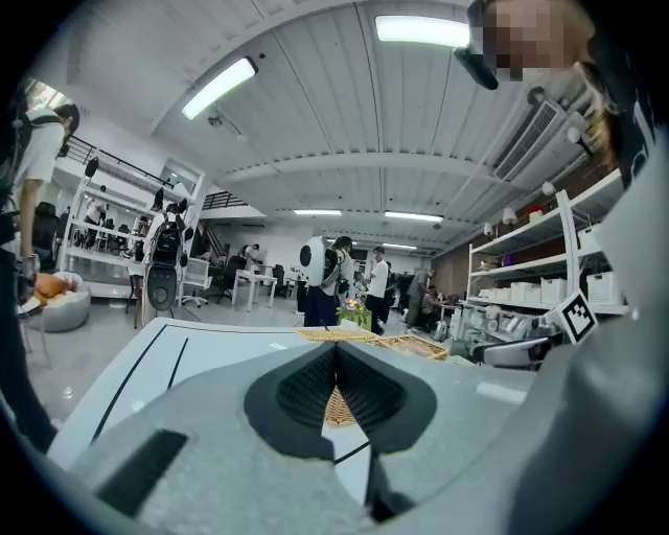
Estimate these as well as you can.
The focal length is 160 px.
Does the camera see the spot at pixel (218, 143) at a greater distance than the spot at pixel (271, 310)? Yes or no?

no

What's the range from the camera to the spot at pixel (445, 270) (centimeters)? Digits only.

510

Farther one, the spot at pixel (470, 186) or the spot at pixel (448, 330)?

spot at pixel (448, 330)

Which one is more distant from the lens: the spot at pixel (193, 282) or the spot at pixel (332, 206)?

spot at pixel (332, 206)

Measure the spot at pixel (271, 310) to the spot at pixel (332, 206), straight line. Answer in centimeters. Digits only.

317

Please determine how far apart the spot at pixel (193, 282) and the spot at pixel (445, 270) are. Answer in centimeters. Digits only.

724

